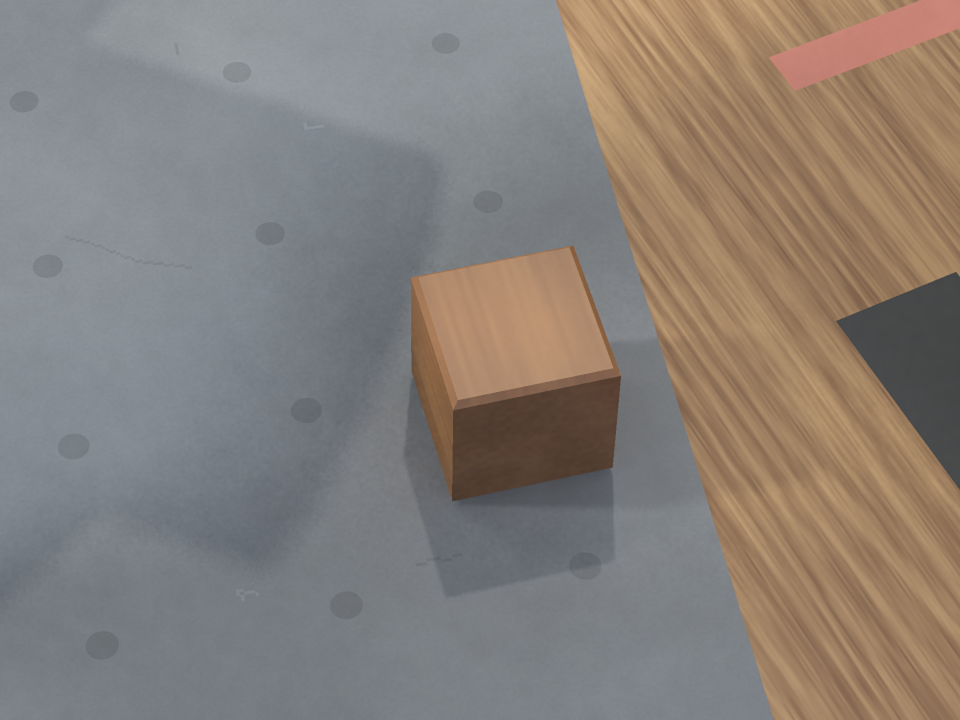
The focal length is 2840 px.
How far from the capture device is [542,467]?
1.924ft

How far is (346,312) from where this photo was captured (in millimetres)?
619

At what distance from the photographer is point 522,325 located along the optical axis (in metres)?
0.573

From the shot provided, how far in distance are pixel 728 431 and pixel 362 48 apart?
13.6cm

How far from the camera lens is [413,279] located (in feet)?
1.907

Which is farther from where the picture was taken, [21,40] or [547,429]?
[21,40]

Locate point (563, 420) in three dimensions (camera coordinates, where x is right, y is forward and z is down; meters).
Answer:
(0.017, 0.575, 0.012)

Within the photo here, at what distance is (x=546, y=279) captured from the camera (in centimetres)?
58.1

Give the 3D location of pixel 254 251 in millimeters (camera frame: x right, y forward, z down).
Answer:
(-50, 629, -24)

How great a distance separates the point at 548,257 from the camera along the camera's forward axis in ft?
1.917

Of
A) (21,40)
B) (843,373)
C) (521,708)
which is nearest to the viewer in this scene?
(521,708)

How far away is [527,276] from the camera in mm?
581

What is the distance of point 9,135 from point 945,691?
9.71 inches

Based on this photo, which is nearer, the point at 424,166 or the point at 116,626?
the point at 116,626

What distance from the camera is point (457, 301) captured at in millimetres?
577

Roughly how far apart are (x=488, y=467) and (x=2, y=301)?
0.386 ft

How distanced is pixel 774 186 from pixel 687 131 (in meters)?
0.025

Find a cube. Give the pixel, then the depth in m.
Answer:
(514, 372), 0.566 m
